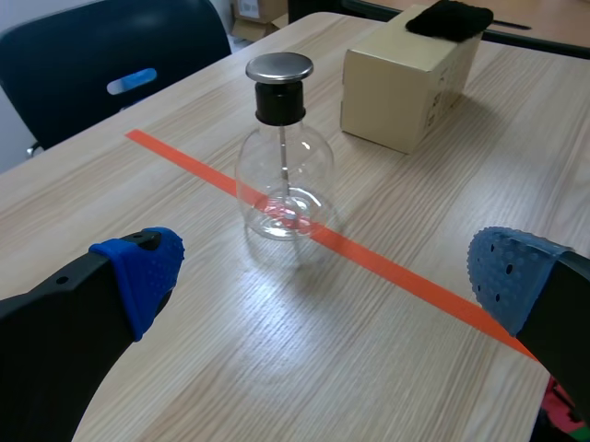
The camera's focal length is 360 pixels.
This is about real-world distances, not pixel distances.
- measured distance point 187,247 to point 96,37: 543 millimetres
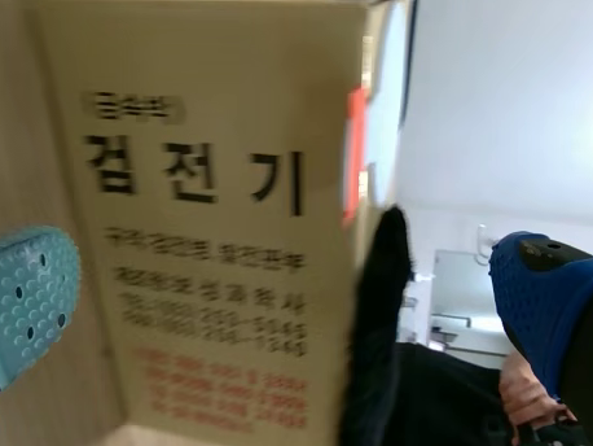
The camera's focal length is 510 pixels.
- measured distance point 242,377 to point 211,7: 129 millimetres
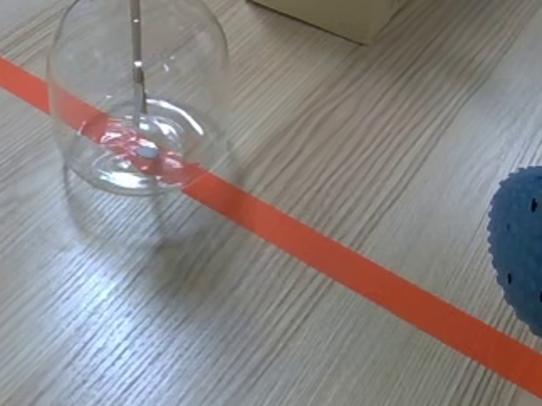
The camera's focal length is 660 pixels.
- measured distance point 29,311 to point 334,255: 146 millimetres
